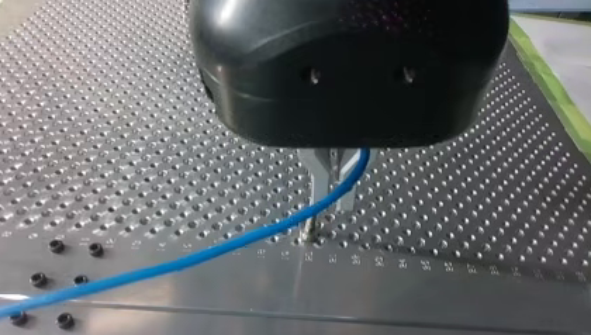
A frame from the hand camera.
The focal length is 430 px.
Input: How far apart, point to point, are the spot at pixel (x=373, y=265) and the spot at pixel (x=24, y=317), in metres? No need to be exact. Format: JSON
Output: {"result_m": 0.26}
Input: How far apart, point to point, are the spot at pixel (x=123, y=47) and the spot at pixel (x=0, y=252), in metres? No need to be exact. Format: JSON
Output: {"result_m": 0.34}
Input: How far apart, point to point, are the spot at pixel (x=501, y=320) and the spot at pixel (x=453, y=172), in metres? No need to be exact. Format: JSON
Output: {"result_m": 0.17}
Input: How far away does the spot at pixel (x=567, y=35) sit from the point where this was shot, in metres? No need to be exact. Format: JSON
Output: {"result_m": 0.80}
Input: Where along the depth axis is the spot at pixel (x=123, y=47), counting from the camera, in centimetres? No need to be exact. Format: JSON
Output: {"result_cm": 58}
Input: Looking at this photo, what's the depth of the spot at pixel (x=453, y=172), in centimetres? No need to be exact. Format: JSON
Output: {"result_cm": 46}
